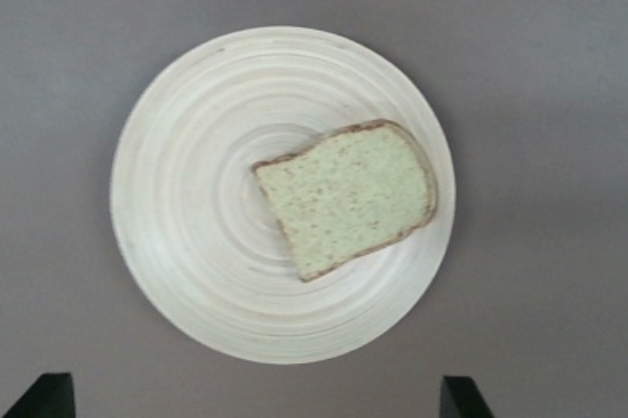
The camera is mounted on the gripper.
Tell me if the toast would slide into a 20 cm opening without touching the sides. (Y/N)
Y
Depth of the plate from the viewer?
57.0 cm
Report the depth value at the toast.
54.6 cm
